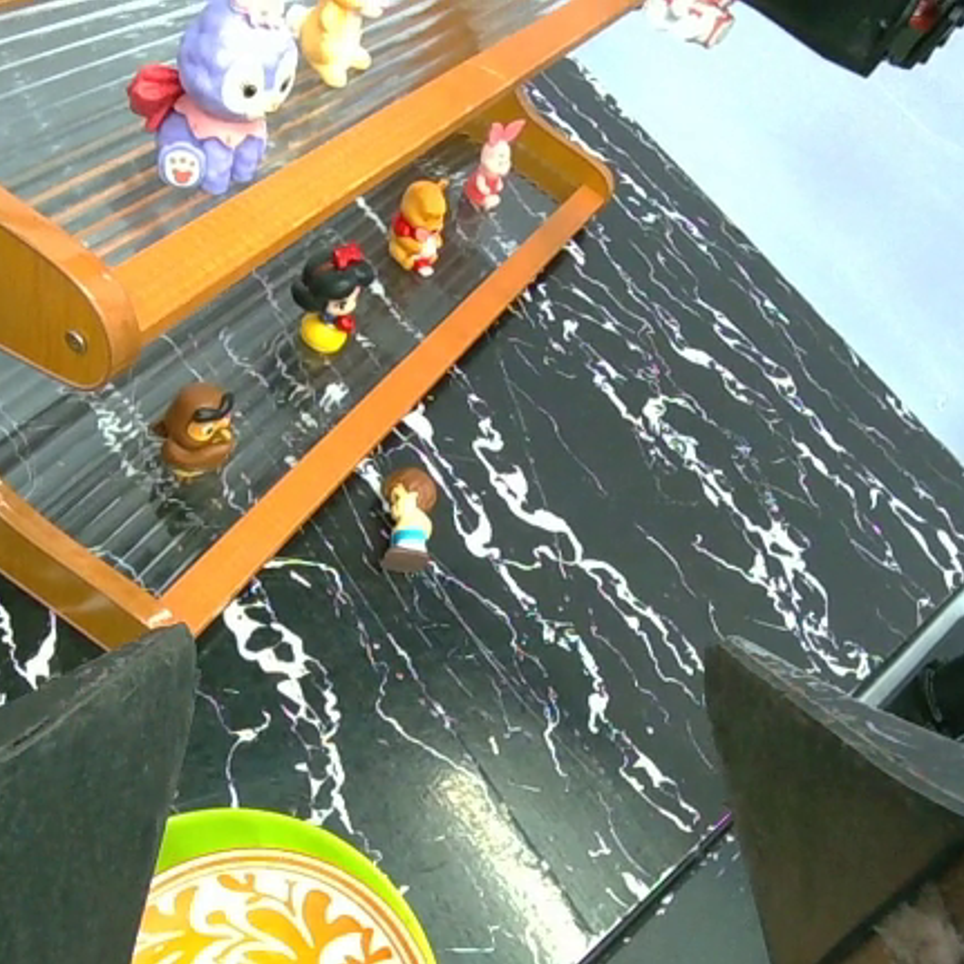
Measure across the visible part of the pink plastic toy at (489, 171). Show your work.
Real size ≈ 5.1 cm
Edges: (478, 207), (504, 127)
Size in the image = √((504 - 478)² + (207 - 127)²) = 84 px
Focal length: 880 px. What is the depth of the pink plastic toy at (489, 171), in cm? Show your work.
Depth = focal length · real size / size in the image = 880 · 5.1 / 84 = 53.4 cm
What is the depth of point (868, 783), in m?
0.09
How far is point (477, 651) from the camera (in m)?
0.41
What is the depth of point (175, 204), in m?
0.26
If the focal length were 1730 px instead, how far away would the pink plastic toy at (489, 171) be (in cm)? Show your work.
Depth = focal length · real size / size in the image = 1730 · 5.1 / 84 = 105.0 cm
